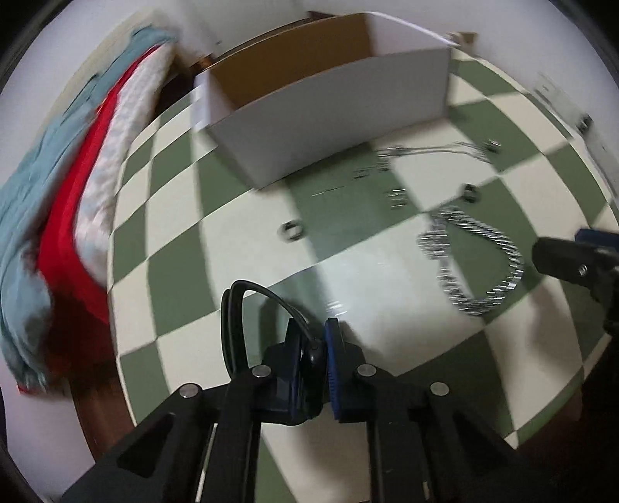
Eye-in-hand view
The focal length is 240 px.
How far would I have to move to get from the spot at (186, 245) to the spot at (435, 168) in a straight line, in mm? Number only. 199
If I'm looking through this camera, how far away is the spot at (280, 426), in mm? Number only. 120
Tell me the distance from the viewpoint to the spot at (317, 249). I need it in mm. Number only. 145
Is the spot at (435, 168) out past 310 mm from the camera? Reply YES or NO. NO
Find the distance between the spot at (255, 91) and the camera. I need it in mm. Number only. 188
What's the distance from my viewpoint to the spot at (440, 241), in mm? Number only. 125
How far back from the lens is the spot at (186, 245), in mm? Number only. 177
